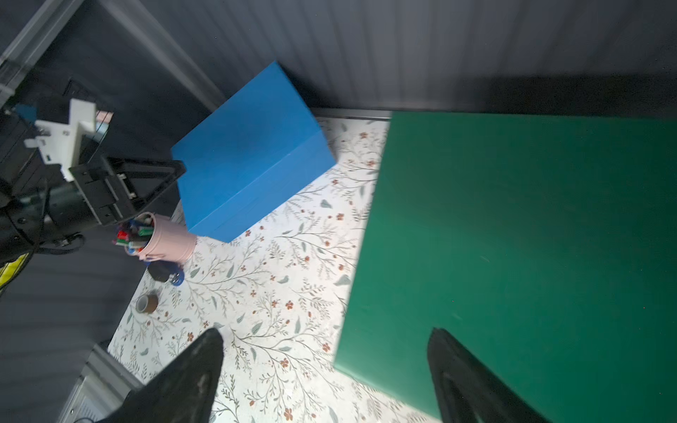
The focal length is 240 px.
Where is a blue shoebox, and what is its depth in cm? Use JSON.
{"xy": [255, 153], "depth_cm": 49.8}
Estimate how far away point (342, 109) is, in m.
0.64
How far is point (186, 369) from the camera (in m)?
0.07
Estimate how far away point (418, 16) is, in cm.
38.9
